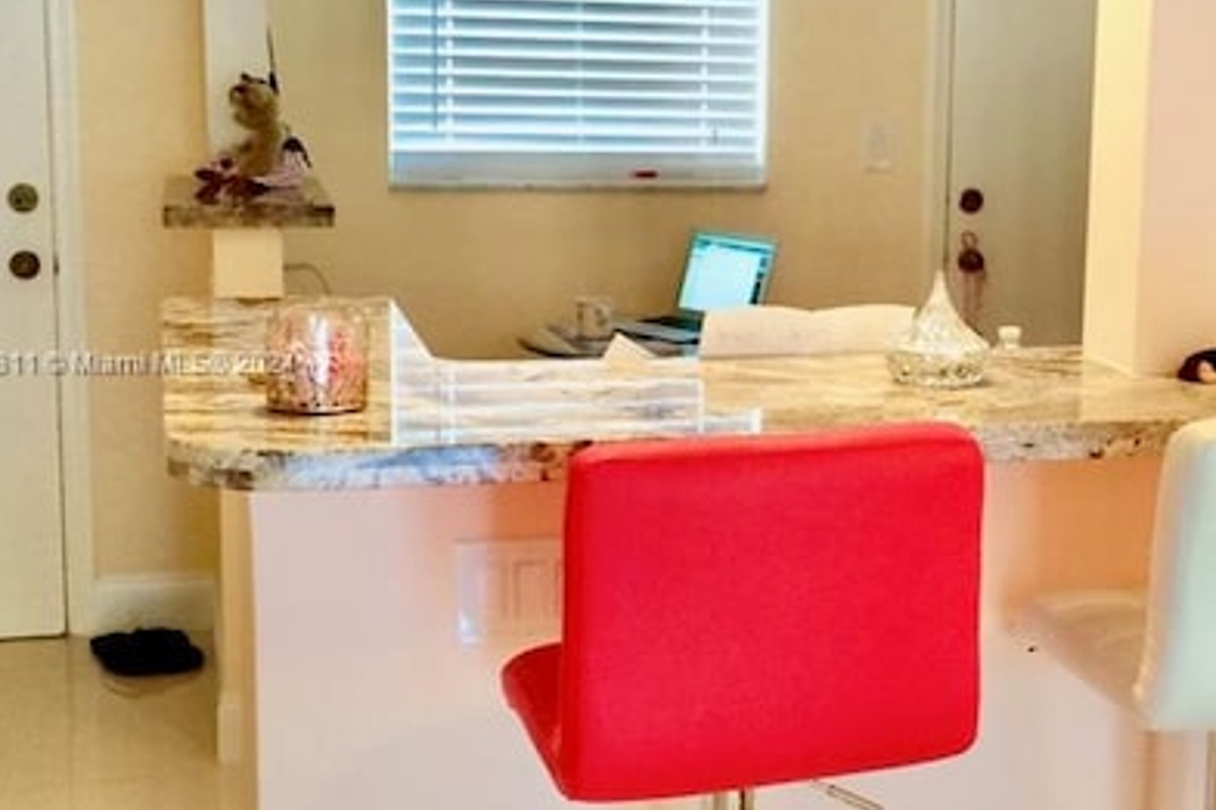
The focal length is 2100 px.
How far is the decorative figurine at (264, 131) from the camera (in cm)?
432.4
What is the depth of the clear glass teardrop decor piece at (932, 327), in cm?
258.2
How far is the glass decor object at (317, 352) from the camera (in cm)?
225.8
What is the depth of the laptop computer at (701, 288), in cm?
503.9
